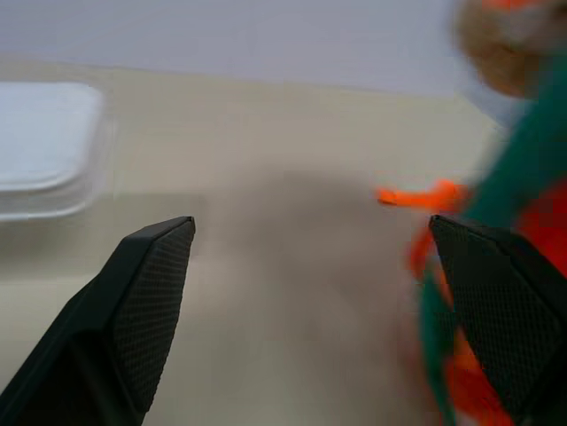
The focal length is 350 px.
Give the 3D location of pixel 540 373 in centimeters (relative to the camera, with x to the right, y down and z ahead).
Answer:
(4.6, 2.8, 6.1)

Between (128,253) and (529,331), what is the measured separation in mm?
77

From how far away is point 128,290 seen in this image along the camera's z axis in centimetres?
6.2

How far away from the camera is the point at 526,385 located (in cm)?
6.3

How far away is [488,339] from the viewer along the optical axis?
0.07 metres

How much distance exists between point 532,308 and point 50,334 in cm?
8.3

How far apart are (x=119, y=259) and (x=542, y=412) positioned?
3.31 inches

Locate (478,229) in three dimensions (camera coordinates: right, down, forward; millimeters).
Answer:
(47, 4, 82)

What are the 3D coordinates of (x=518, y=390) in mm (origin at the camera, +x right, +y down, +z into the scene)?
(46, 34, 65)

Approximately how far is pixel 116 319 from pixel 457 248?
7.9cm

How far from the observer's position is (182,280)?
9.4cm

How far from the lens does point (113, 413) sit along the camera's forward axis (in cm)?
6.2

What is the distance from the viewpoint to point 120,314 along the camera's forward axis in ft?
0.19

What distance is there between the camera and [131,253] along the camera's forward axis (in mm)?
70

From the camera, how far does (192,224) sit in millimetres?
104

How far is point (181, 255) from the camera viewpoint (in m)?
0.09
